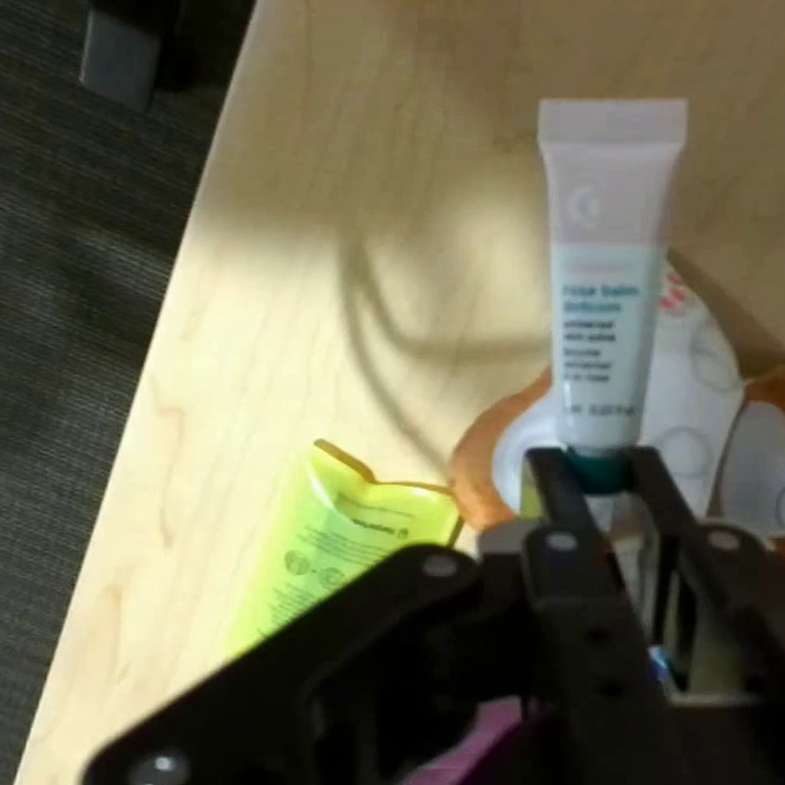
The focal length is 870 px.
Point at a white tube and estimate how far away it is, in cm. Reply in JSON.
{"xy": [608, 272], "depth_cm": 14.1}
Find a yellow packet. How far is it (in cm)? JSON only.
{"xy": [342, 543], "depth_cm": 29.6}
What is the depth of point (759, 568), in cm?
12.3
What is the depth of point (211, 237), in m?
0.284
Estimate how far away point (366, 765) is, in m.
0.111
